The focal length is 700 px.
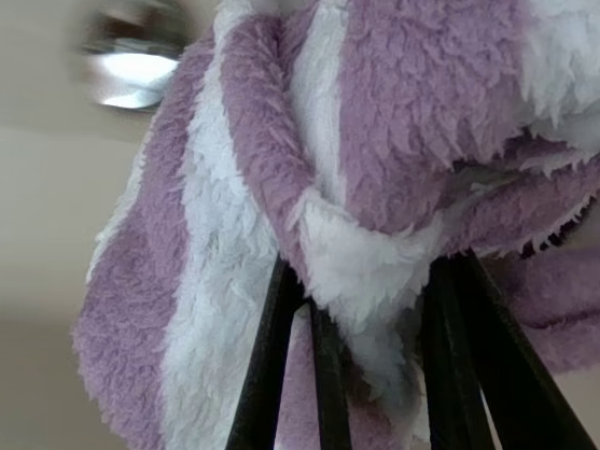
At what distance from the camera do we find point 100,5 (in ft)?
1.303

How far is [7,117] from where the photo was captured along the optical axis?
1.389 feet

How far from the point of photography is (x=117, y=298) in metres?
0.133

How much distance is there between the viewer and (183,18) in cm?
37.4

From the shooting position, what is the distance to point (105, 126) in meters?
0.403

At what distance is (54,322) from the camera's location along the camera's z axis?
401 mm

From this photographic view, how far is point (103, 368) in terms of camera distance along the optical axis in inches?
5.16

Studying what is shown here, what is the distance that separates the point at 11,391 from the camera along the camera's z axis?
365 millimetres
